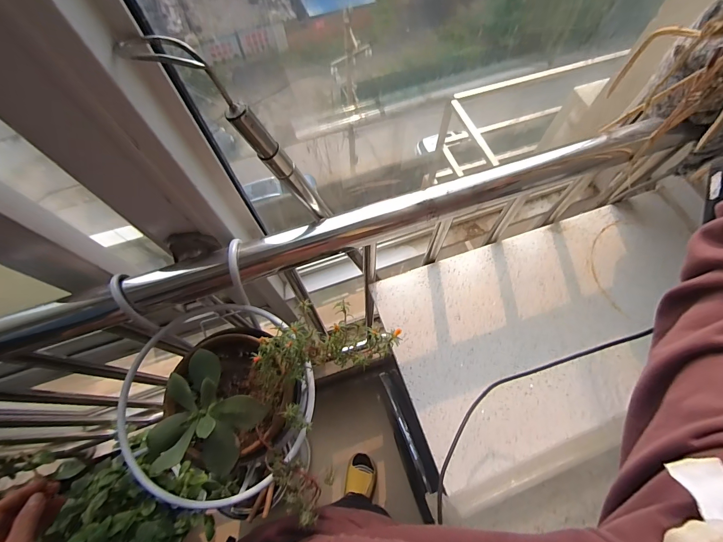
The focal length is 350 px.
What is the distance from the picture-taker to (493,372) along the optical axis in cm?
54.7

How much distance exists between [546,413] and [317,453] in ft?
3.236

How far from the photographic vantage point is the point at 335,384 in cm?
135.3

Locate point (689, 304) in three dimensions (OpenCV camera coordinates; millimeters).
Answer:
(253, 26, 266)

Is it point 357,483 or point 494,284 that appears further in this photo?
point 357,483

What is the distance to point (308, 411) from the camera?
41.0 centimetres

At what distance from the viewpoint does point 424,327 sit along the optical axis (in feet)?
1.895

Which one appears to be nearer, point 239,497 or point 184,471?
point 239,497

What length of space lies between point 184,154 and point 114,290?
18.6cm

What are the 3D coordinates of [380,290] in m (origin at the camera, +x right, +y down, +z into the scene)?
(0.034, 0.033, 0.604)

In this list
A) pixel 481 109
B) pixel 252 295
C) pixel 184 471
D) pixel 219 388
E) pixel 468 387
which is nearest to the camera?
pixel 219 388

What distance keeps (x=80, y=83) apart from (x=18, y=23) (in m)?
0.046

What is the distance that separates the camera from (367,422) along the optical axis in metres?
1.344

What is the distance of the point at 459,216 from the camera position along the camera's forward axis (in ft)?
2.420

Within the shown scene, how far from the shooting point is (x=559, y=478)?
483mm

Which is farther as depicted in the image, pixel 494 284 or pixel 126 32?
pixel 494 284

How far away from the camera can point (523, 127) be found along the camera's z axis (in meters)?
1.532

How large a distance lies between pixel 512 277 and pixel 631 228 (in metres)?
0.246

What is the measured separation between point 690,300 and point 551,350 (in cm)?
31.1

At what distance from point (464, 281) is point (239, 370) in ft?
1.279

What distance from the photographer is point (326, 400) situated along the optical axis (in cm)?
133.7

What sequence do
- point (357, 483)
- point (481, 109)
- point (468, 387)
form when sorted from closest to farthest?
point (468, 387) < point (357, 483) < point (481, 109)

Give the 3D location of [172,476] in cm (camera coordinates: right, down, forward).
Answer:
(-54.2, 59.1, 100.2)
